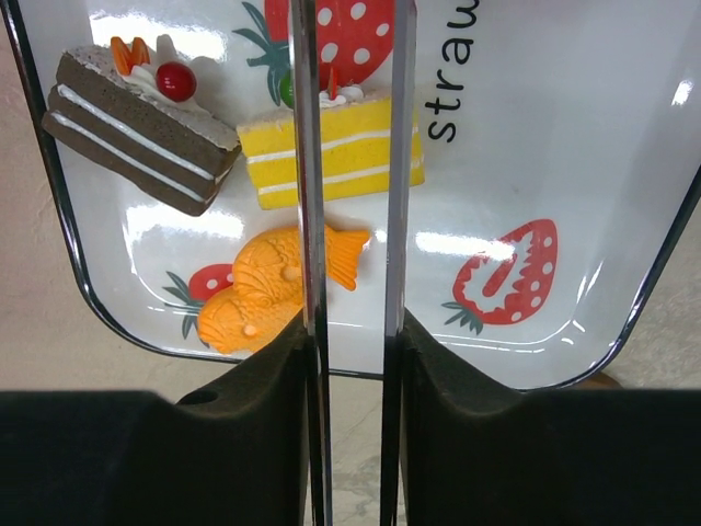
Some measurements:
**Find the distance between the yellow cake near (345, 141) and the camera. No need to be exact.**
15 cm

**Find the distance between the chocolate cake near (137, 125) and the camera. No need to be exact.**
15 cm

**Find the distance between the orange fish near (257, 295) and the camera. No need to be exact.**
19 cm

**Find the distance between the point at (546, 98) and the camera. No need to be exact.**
17 cm

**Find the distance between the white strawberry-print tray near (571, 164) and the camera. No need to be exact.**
18 cm

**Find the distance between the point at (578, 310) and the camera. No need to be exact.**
21 cm

